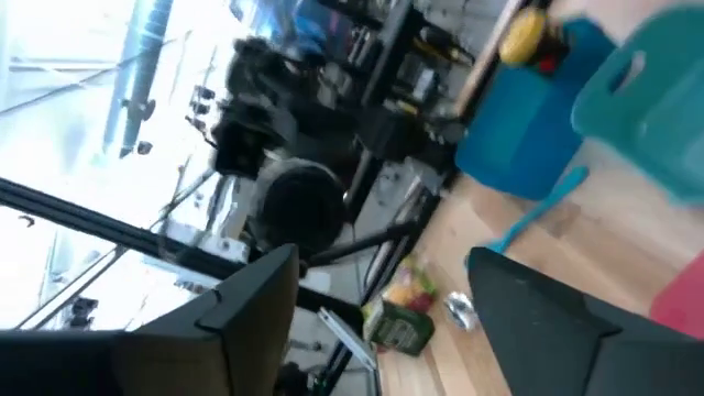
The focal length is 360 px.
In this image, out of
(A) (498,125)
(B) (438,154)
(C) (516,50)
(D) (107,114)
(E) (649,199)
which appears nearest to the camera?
(E) (649,199)

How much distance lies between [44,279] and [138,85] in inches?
74.07

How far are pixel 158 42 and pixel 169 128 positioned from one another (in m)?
0.699

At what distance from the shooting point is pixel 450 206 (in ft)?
1.946

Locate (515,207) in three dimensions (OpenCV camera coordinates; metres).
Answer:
(0.197, 0.009, 0.431)

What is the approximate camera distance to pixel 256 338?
73mm

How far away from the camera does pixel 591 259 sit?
1.001 feet

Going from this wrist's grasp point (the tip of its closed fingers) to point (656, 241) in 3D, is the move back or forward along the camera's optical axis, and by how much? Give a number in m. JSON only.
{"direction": "forward", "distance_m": 0.151}

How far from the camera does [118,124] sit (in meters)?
3.029

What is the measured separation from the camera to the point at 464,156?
18.77 inches

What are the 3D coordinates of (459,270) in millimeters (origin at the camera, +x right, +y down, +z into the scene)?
(148, 97, 494)

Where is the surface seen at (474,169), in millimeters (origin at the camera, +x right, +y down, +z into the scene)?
(156, -38, 455)

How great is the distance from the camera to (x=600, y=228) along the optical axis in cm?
30.8

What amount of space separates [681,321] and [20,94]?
3.590 meters

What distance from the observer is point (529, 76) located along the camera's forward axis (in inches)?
17.67

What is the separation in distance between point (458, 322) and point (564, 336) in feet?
1.296

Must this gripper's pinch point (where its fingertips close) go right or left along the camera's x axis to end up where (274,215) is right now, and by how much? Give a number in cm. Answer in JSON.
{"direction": "left", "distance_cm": 4.5}

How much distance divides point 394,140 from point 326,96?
0.309m

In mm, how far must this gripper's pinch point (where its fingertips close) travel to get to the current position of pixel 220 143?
227

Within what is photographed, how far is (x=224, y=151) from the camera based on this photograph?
0.291 m

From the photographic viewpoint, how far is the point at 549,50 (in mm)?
339

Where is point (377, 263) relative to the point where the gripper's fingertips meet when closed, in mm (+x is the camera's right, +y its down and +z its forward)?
(45, 118, 660)

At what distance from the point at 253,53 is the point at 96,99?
124.38 inches

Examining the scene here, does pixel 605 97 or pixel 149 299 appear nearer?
pixel 605 97

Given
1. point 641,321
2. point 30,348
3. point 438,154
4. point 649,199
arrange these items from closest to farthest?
point 30,348, point 641,321, point 649,199, point 438,154

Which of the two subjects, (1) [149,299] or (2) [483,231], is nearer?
(2) [483,231]

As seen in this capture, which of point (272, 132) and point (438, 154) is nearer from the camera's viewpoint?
point (272, 132)
